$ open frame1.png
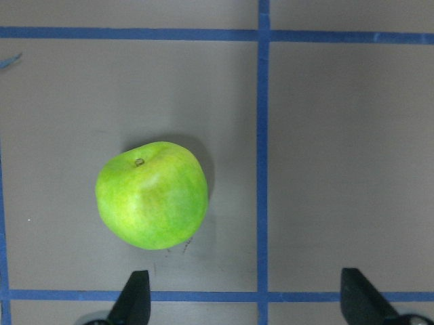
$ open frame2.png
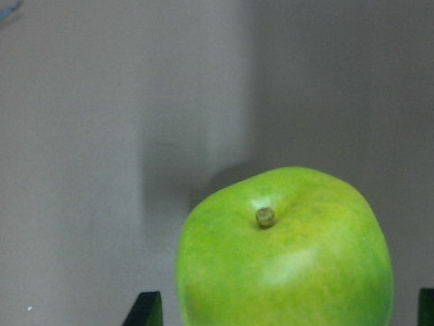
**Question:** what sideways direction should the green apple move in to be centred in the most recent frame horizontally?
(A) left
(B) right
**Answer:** A

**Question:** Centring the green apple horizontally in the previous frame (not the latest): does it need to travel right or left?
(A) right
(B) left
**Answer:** A

